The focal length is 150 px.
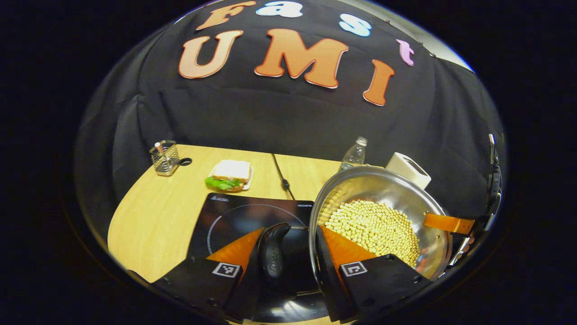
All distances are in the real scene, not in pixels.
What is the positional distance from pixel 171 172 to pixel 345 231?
541mm

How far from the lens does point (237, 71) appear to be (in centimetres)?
43.9

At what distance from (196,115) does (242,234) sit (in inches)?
23.65

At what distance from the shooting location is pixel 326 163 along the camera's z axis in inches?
25.11

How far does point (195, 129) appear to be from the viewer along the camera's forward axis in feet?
1.863

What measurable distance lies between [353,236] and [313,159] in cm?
53.9

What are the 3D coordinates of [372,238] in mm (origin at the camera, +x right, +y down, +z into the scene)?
(105, 104, 135)

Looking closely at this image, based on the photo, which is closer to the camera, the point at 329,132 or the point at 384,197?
the point at 384,197

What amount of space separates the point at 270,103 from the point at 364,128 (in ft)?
1.553

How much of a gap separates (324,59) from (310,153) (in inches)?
19.93

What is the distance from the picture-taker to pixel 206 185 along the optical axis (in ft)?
1.275

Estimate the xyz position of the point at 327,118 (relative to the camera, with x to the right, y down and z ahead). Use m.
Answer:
(0.173, -0.234, 0.594)

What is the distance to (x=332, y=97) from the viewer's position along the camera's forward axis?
1.762ft

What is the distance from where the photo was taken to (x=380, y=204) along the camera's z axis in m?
0.187

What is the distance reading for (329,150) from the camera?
2.273 ft

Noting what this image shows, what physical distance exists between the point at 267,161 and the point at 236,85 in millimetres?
391

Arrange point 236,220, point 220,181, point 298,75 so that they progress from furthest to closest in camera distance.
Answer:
point 298,75, point 220,181, point 236,220

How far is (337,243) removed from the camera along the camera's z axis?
3.65 inches

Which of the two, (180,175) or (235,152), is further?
(235,152)

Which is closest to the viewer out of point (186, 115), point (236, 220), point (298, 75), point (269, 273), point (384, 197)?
point (269, 273)

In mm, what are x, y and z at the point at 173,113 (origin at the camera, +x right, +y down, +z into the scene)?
(-568, -292, 503)

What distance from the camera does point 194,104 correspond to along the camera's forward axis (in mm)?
498

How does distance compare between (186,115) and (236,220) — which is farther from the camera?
(186,115)
